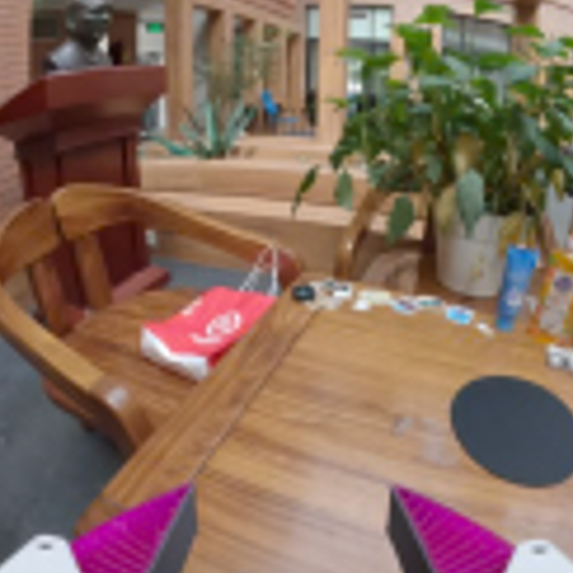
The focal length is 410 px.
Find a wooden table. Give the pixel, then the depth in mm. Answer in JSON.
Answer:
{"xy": [331, 453], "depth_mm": 445}

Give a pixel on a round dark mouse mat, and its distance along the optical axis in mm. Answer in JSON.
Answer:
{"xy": [518, 425], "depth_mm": 472}

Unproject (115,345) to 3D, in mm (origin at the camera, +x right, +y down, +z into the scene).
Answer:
(-423, 134, 944)

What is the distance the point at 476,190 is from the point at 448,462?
0.683 metres

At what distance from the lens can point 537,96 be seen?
88.0 cm

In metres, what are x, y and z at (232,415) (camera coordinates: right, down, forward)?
(-0.069, 0.161, 0.498)

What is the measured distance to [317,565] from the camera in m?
0.316

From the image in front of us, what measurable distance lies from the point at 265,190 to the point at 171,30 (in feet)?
12.868

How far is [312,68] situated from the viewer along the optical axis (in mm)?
7087

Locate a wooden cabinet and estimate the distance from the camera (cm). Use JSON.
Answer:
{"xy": [77, 129], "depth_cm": 132.1}

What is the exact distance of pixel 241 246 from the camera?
1052mm

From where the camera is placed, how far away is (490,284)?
1.094 m

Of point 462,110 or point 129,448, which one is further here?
point 462,110

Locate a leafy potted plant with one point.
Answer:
[472, 110]

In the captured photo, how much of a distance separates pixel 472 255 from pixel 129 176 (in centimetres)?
142.9

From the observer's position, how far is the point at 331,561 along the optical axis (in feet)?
1.054

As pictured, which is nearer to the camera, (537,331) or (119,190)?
(537,331)

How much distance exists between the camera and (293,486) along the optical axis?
1.327 ft

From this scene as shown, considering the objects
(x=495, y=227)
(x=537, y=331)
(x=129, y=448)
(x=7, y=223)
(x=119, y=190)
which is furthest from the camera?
(x=119, y=190)

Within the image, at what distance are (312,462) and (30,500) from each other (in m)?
0.979

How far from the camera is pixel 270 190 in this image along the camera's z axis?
97.62 inches
